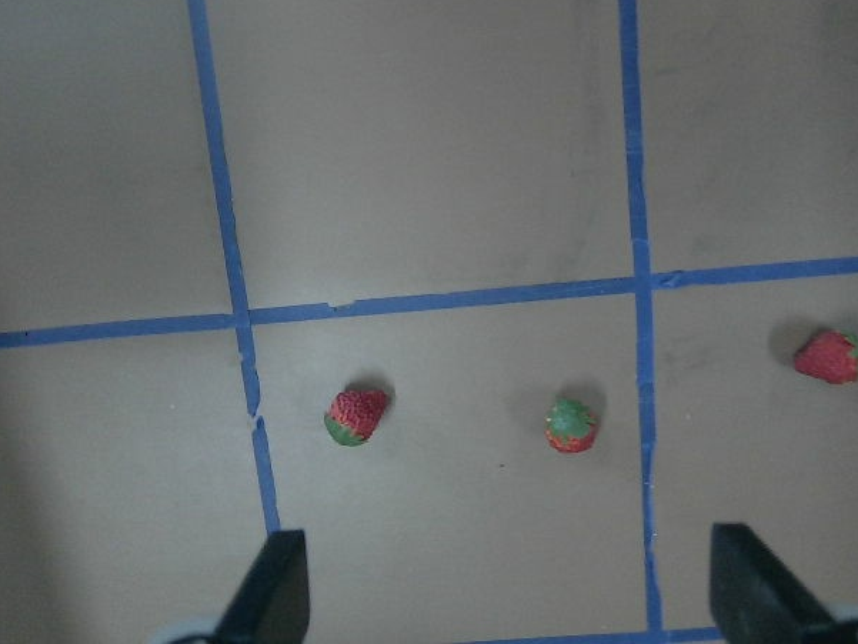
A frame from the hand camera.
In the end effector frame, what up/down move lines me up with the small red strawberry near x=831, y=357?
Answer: 5 mm up.
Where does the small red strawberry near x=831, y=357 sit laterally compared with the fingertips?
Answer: 199 mm to the right.
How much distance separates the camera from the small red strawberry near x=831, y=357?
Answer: 375 mm.
